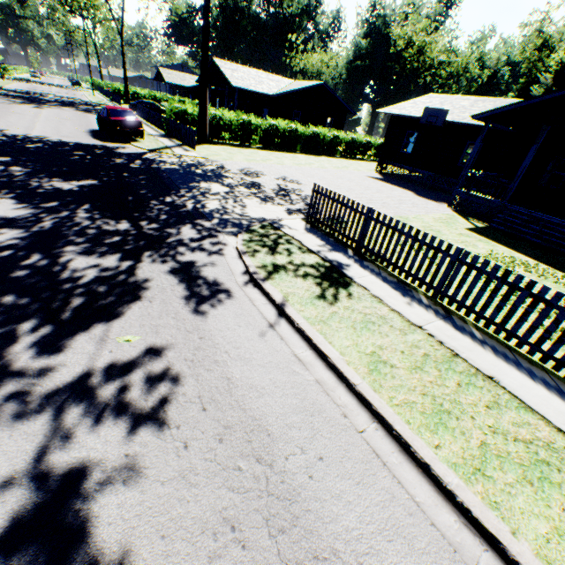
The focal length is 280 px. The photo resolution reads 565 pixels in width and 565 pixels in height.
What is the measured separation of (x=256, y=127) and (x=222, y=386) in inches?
1041

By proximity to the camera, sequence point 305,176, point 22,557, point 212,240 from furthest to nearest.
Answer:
point 305,176, point 212,240, point 22,557

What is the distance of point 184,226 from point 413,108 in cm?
2349

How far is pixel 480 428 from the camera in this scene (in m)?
3.51

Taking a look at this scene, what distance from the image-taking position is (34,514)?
87.6 inches

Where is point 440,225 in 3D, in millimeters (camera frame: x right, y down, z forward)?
(6912, -2497, 12391)

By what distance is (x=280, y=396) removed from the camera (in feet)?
11.6

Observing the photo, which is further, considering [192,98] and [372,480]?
[192,98]

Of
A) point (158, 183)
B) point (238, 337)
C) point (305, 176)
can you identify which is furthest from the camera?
point (305, 176)

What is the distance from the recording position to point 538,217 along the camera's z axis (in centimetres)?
1323

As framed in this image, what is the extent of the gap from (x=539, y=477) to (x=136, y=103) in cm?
3983

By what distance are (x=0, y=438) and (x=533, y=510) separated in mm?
5163

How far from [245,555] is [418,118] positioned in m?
25.4

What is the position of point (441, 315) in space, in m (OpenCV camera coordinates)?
(3.21, 0.67, 5.68)

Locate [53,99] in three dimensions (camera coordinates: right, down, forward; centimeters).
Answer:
(-2648, -2118, 3266)

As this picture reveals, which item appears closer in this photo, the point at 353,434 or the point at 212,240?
the point at 353,434

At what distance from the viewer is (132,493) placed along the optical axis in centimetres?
244

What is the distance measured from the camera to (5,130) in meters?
14.1

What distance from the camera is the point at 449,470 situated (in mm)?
2980

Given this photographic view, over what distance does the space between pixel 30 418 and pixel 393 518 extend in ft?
12.0

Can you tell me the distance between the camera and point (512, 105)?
12883 millimetres

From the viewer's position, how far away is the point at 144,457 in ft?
8.85

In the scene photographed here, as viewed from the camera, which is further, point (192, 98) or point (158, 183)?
point (192, 98)
